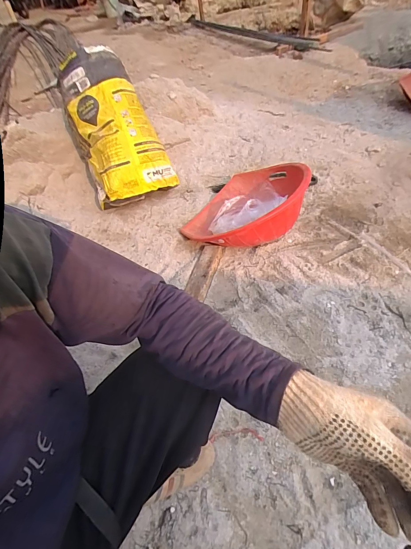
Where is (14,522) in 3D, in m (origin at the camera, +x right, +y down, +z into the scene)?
(-0.173, 0.225, 0.273)

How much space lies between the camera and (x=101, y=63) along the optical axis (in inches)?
51.83

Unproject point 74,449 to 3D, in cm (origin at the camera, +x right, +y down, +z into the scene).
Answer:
(-16.5, 22.0, 38.0)

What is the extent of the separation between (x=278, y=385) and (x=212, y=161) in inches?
56.10

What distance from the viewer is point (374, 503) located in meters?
0.269

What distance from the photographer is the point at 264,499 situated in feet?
1.920

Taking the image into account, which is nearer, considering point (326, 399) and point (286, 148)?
point (326, 399)

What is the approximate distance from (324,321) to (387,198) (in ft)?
1.979

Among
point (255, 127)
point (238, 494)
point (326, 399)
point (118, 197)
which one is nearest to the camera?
point (326, 399)

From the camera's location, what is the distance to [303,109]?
1.853 meters

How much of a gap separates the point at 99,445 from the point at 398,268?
35.75 inches

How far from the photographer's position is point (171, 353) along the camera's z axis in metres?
0.368

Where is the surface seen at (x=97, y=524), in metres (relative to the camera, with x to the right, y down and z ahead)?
(-0.140, 0.324, 0.392)

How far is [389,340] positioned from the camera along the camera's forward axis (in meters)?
0.763

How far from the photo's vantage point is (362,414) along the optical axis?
0.248 meters

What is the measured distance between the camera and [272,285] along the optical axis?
3.036 feet

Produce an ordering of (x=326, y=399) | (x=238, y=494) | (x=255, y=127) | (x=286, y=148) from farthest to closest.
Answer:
(x=255, y=127), (x=286, y=148), (x=238, y=494), (x=326, y=399)

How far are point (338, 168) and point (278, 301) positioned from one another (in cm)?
72.0

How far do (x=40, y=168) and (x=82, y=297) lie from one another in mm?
1489

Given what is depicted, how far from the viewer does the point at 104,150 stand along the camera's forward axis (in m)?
1.251

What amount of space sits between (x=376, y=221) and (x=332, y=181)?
0.873 ft

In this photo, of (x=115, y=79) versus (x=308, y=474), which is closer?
(x=308, y=474)

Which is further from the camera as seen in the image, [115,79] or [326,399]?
[115,79]
